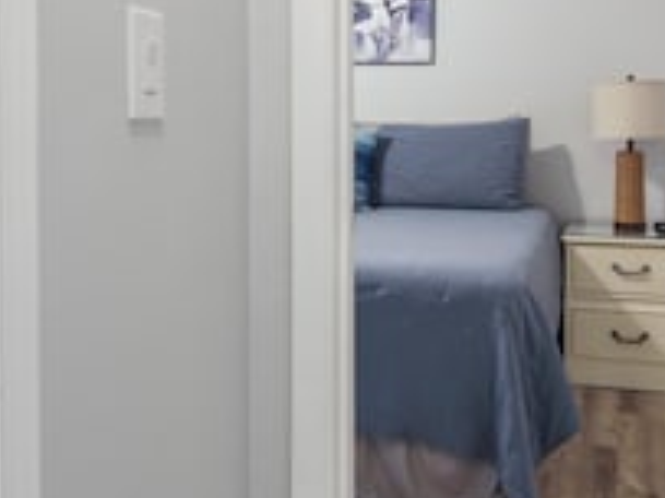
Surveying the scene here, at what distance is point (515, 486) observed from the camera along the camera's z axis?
2.54m

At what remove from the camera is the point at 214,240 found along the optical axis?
1.18m

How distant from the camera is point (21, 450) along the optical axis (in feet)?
2.62

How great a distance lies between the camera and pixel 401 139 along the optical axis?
4.30 m

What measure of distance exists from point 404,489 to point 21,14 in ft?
6.98

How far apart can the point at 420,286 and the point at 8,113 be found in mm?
1873

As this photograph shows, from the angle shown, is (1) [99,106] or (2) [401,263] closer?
(1) [99,106]

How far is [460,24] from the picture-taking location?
177 inches

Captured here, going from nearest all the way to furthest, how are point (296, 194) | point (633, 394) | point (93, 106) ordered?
point (93, 106) → point (296, 194) → point (633, 394)

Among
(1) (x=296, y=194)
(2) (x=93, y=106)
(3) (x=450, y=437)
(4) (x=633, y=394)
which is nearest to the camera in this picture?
(2) (x=93, y=106)

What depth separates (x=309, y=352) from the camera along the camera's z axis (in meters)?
1.33

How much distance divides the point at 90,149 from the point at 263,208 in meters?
0.44

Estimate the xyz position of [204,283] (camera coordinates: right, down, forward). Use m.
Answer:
(-0.16, 0.04, 1.16)

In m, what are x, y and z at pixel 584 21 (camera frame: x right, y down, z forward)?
(1.15, -1.05, 4.33)

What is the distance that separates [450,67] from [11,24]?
396cm

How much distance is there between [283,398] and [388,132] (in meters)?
3.10

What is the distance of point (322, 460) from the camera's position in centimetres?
135

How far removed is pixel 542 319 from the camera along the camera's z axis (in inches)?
112

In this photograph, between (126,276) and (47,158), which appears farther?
(126,276)

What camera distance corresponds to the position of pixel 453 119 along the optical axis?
459 cm

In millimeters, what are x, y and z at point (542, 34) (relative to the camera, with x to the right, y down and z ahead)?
(970, -1008, 4393)

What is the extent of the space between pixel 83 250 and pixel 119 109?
0.15 metres

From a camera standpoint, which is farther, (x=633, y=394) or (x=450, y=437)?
(x=633, y=394)
